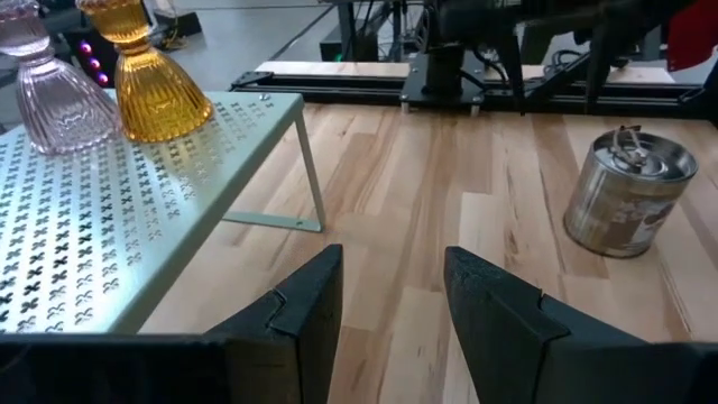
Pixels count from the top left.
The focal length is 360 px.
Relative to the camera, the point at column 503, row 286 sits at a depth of 3 in.
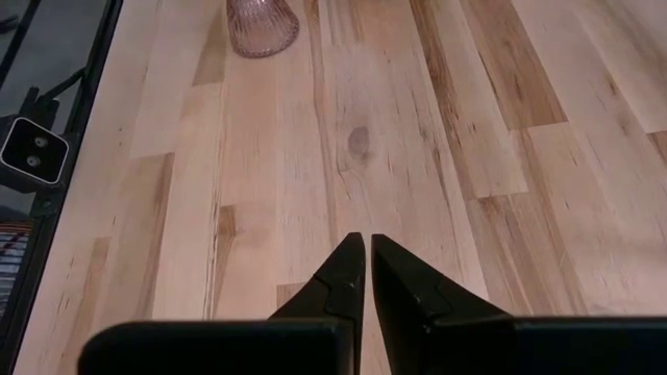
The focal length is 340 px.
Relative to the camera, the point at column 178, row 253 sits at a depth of 10 in.
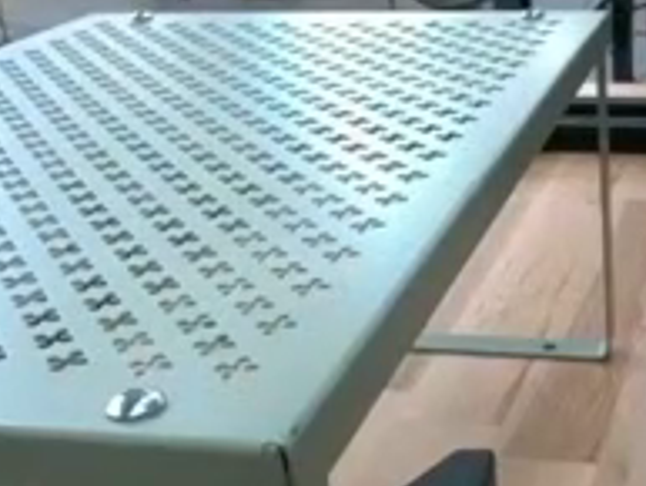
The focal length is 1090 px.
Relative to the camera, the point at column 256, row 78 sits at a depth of 15 in.
